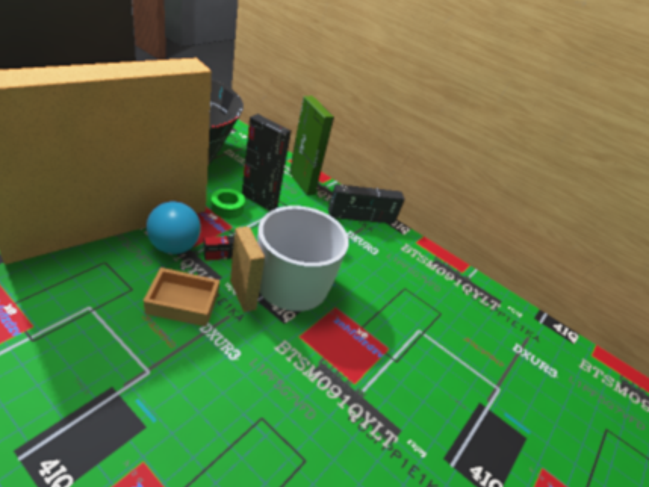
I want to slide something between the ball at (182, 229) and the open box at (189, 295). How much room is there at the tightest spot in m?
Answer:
0.03
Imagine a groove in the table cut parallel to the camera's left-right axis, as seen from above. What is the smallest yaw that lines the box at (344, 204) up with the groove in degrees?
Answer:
7
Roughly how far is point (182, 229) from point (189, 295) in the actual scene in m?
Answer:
0.08
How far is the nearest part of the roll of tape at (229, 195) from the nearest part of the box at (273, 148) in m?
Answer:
0.02
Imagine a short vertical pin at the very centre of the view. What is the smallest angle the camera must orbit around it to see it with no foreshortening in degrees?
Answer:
39
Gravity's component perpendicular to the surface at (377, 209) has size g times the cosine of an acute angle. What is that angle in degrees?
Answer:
90
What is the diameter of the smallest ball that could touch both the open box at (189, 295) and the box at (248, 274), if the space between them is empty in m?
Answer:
0.02
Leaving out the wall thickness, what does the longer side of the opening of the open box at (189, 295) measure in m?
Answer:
0.06
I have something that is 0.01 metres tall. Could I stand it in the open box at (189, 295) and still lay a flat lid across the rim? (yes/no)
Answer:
yes
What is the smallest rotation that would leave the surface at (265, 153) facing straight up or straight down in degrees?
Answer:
90
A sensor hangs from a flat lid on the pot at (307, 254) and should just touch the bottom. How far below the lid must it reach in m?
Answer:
0.08
